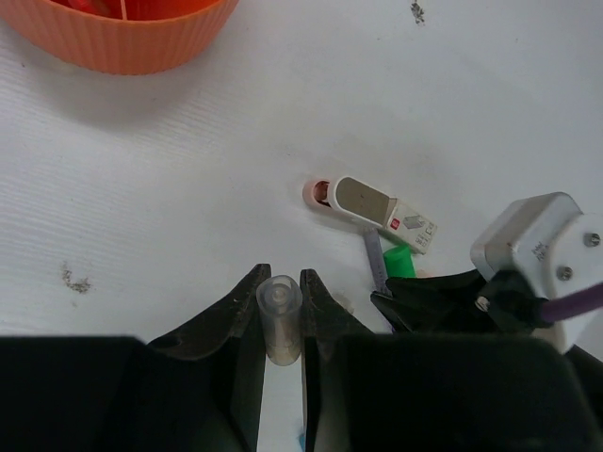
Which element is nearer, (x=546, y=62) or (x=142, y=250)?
(x=142, y=250)

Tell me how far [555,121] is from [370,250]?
303 millimetres

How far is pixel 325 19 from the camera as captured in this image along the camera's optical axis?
29.5cm

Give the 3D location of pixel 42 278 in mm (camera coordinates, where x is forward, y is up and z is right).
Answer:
(223, -28, -156)

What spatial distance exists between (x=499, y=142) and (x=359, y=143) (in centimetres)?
18.1

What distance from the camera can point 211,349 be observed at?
0.215 ft

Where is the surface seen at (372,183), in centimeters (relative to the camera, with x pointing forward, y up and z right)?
(32.2, 4.3, 6.5)

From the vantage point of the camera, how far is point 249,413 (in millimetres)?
90

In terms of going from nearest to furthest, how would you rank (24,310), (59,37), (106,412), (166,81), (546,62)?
1. (106,412)
2. (59,37)
3. (24,310)
4. (166,81)
5. (546,62)

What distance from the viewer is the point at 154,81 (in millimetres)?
243

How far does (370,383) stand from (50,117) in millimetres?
258

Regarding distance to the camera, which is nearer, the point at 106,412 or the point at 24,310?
the point at 106,412

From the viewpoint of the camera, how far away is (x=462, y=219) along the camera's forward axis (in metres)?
0.372

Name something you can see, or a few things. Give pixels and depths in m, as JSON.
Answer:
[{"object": "round ribbed orange-red plastic holder", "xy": [132, 47], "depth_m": 0.173}, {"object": "small translucent plastic tube", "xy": [280, 325], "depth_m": 0.118}, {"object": "white worktop", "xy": [188, 188], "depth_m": 0.257}]

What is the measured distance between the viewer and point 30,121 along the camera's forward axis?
21.6cm

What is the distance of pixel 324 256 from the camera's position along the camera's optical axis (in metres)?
0.306

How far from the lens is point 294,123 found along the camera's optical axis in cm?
28.8

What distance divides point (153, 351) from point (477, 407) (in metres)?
0.033
